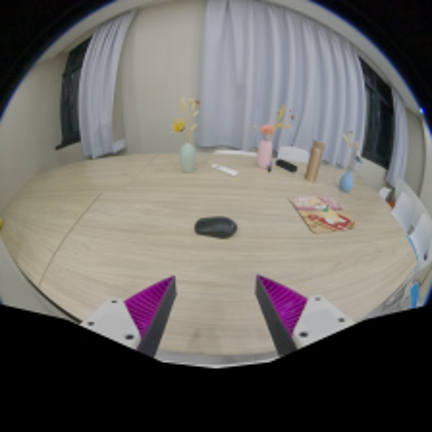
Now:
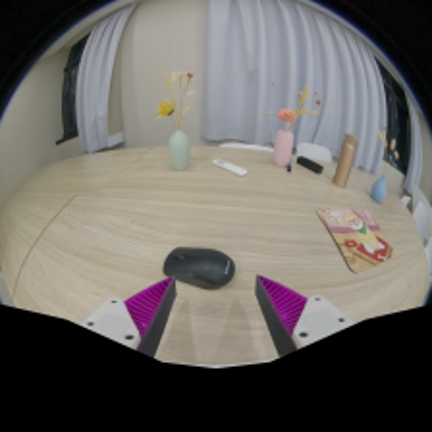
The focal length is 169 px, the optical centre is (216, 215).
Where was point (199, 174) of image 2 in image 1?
[203, 175]
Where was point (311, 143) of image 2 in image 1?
[290, 146]
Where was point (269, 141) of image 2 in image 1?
[254, 146]
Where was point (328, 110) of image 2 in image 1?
[307, 117]
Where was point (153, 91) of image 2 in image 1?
[153, 102]
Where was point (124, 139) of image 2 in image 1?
[126, 146]
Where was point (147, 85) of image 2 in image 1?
[147, 97]
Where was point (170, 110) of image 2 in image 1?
[182, 128]
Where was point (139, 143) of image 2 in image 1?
[140, 149]
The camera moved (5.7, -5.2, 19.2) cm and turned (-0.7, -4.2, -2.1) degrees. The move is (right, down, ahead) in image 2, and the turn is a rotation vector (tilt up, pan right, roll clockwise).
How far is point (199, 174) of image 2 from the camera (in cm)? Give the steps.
Same point in image 1: (203, 175)
Lens distortion: small
With the camera's turn undone = (203, 175) rotated by (0.7, 4.2, 2.1) degrees = (217, 173)
Disparity in x = 217 - 199 = 18 px
Pixels from centre = 217 - 216 = 1 px
Depth = (focal length * move right - pixels from centre * move ahead) / disparity = (169 * 5.7 - 1 * 19.2) / 18 = (963.3 - 19.2) / 18 = 944.1 / 18 = 52.5 cm
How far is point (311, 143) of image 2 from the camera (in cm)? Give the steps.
Same point in image 1: (290, 146)
Lens distortion: too large to triangulate
Depth by eye ~ 105.8 cm
